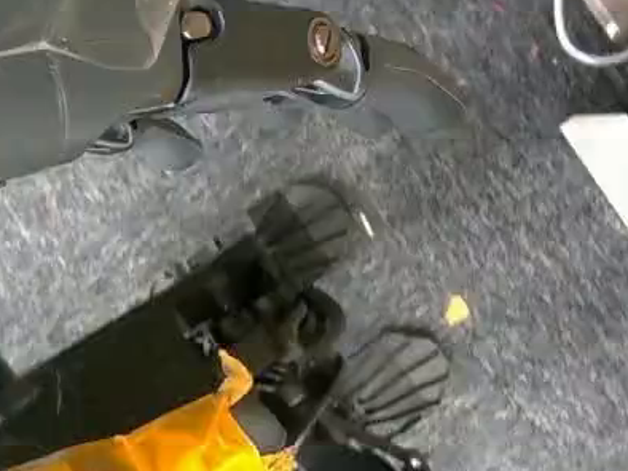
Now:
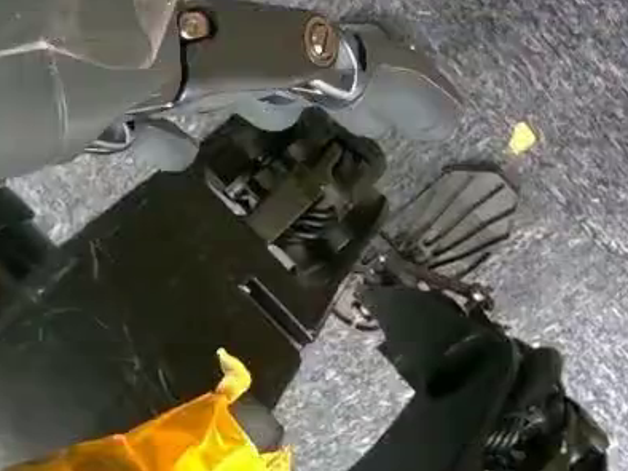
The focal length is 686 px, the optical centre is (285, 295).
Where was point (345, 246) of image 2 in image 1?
[299, 402]
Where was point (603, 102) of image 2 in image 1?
[532, 286]
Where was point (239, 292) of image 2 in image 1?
hidden
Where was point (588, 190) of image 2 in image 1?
[516, 366]
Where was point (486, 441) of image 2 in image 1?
out of view
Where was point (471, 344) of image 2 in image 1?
out of view
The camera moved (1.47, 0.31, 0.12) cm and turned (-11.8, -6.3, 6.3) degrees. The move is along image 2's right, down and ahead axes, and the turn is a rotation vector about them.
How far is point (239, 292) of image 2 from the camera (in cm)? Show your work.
Same point in image 1: hidden, so can't triangulate
Estimated depth ≈ 26.3 cm
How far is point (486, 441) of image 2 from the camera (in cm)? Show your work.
Same point in image 1: out of view, so can't triangulate
Estimated depth ≈ 32.1 cm
